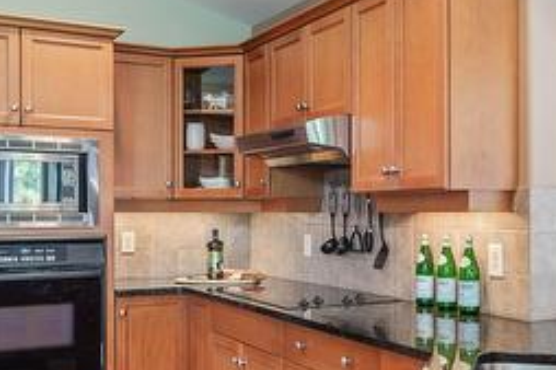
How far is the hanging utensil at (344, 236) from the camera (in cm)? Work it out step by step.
Endpoints: (344, 193), (340, 254)
Real span: about 31.1 cm
Apparent span = sqrt((344 - 340)^2 + (254 - 193)^2) = 61 px
Focal length: about 770 px
Depth = focal length * real span / apparent span = 770 * 31.1 / 61 = 392.6 cm
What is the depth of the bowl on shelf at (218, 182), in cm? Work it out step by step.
Endpoints: (198, 182), (233, 181)
Real span: about 19.6 cm
Apparent span = sqrt((233 - 198)^2 + (182 - 181)^2) = 35 px
Depth = focal length * real span / apparent span = 770 * 19.6 / 35 = 431.2 cm
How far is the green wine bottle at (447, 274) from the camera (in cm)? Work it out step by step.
Endpoints: (445, 238), (445, 310)
Real span: about 28.6 cm
Apparent span = 310 - 238 = 72 px
Depth = focal length * real span / apparent span = 770 * 28.6 / 72 = 305.9 cm
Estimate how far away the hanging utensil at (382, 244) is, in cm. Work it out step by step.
Endpoints: (383, 212), (378, 269)
Real span: about 27.1 cm
Apparent span = sqrt((383 - 378)^2 + (269 - 212)^2) = 57 px
Depth = focal length * real span / apparent span = 770 * 27.1 / 57 = 366.1 cm
